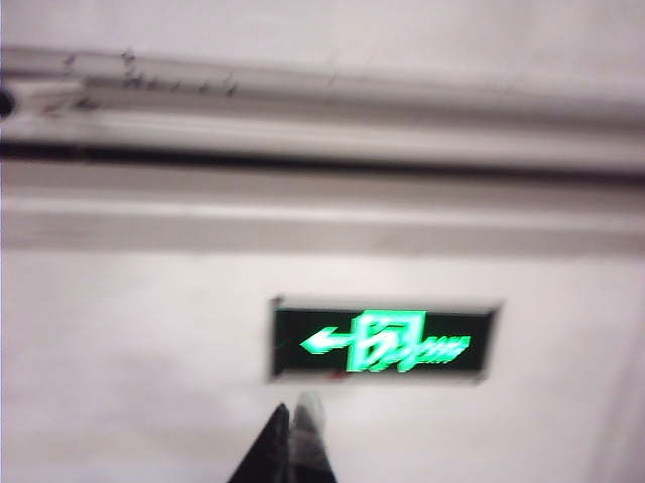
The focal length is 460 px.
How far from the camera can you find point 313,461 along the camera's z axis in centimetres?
8.1

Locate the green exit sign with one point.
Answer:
[385, 339]

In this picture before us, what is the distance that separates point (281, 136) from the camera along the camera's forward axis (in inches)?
11.85

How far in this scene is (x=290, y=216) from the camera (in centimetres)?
37.9

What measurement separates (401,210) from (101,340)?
0.291 metres

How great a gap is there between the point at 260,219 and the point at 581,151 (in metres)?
0.247

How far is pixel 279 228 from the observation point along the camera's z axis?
1.258ft

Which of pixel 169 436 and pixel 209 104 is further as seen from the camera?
pixel 169 436

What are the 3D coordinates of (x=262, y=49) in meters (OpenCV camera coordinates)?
(-0.044, -0.127, 0.307)

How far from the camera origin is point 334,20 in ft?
0.996

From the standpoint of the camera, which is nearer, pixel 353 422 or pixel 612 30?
pixel 612 30

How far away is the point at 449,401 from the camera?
19.33 inches

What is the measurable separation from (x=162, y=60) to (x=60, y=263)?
0.191 m

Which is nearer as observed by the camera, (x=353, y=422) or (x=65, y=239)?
(x=65, y=239)

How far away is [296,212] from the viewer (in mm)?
378

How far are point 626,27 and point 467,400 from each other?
369mm

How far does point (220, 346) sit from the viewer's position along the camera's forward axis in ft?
1.410

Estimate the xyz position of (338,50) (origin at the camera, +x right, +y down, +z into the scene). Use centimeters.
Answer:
(0.7, -12.8, 31.2)
